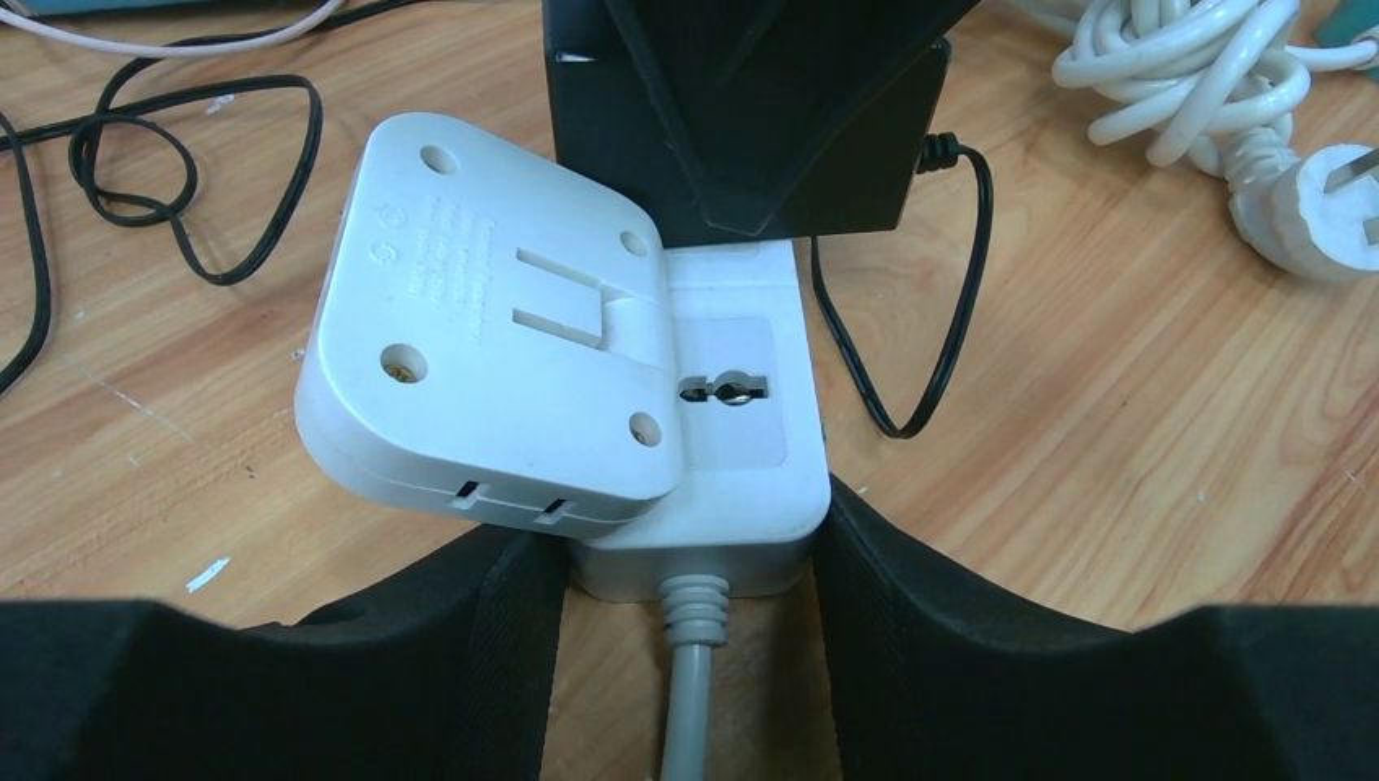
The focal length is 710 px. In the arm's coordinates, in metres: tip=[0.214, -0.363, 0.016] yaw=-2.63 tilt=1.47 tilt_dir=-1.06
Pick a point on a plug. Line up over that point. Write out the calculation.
Plug: at (1305, 202)
Going straight down, the gripper lands at: (698, 484)
Gap right in the image ≈ 0.151 m
Gap up in the image ≈ 0.076 m
Image right, in the arm's axes = (cos(yaw), sin(yaw)) = (cos(-2.63), sin(-2.63)) = (-0.872, -0.490)
Image up, in the arm's axes = (-sin(yaw), cos(yaw)) = (0.490, -0.872)
Move = gap right * image right + gap up * image up = 0.151 * (-0.872, -0.490) + 0.076 * (0.490, -0.872) = (-0.094, -0.140) m
Goal = tip + move = (0.214, -0.363) + (-0.094, -0.140) = (0.120, -0.503) m
Distance to move = sqrt((-0.094)^2 + (-0.140)^2) = 0.169 m
Lined up before moving (within 0.02 m)? 0.169 >= 0.02, so no
